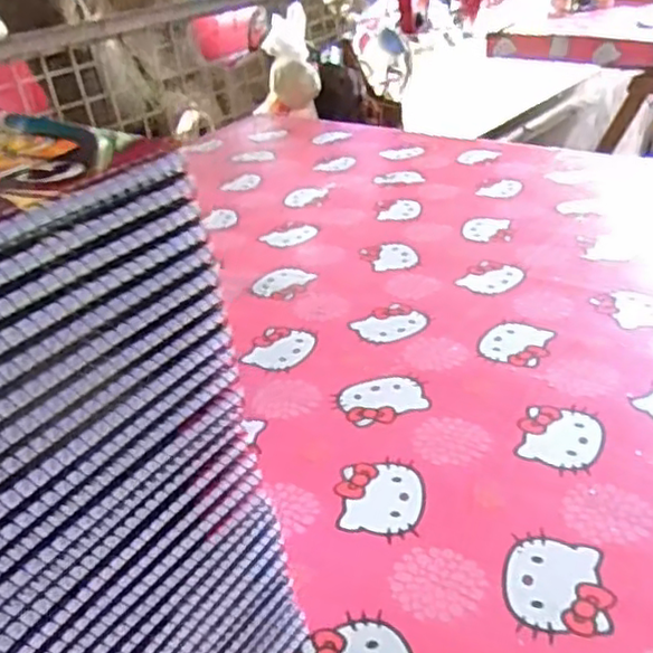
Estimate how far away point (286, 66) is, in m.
1.574
